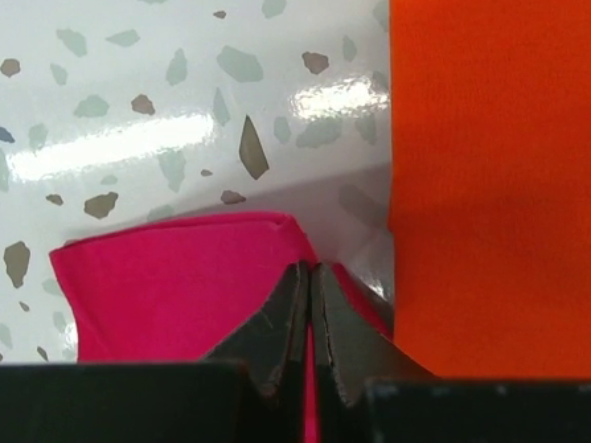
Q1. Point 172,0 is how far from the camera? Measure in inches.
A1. Seen from the camera, point 172,0 lies at a depth of 8.5in.

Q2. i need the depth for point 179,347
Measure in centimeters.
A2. Along the camera's viewing axis, point 179,347 is 24.3cm out.

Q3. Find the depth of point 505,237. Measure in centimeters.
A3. Point 505,237 sits 15.6cm from the camera.

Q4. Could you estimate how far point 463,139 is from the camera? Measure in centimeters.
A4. Point 463,139 appears at a camera distance of 15.3cm.

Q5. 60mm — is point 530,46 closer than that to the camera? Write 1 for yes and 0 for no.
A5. 0

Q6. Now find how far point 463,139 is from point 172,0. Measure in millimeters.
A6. As the crow flies, point 172,0 to point 463,139 is 137mm.

